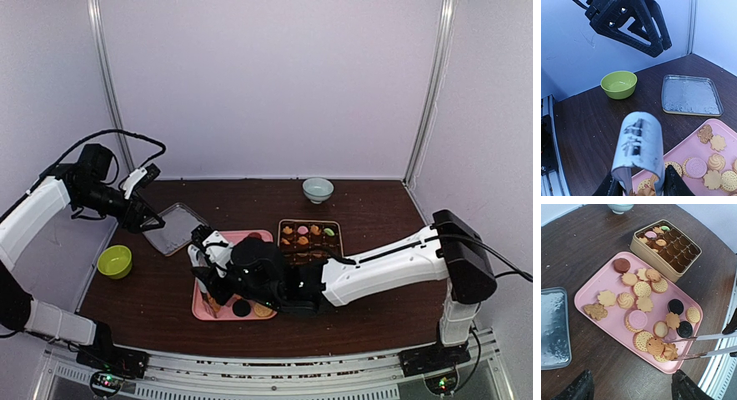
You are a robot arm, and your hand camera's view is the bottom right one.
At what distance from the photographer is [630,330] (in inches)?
12.14

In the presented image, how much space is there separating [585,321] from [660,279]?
225 mm

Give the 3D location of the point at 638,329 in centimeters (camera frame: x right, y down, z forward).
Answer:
(-0.1, 6.3, 30.6)

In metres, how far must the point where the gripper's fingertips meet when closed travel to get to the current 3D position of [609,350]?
0.21

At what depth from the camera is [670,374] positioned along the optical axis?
0.991 ft

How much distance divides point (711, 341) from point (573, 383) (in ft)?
1.33

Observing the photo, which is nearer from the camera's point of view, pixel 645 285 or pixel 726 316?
pixel 645 285

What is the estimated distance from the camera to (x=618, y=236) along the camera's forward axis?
41.6cm

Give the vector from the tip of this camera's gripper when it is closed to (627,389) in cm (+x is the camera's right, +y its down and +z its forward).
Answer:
(-2.0, 13.8, 17.1)

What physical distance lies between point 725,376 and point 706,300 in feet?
0.85

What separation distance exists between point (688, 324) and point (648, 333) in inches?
4.66

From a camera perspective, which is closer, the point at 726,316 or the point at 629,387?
the point at 629,387

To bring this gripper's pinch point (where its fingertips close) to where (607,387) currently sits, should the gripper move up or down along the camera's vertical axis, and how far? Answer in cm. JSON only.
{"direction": "down", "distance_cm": 12.9}

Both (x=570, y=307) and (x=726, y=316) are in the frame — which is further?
(x=726, y=316)

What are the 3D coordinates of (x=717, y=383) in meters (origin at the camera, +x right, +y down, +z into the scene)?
(0.243, 0.246, 0.324)

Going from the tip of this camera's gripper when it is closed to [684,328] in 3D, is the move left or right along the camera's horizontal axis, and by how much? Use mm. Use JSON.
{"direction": "right", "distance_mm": 123}

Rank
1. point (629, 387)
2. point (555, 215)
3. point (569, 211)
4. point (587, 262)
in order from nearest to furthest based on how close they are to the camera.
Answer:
point (629, 387)
point (587, 262)
point (555, 215)
point (569, 211)

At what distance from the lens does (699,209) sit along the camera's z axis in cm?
60.9

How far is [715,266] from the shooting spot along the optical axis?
1.674ft

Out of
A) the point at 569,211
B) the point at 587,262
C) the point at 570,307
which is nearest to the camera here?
the point at 570,307

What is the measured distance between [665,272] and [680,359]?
0.23 m

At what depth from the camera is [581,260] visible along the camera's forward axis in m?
0.35

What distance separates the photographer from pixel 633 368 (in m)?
0.28

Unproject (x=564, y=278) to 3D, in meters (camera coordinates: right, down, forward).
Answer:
(-0.192, -0.063, 0.314)

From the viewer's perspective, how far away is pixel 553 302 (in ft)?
0.93

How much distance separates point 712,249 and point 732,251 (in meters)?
0.22

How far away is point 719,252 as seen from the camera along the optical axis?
57.4 centimetres
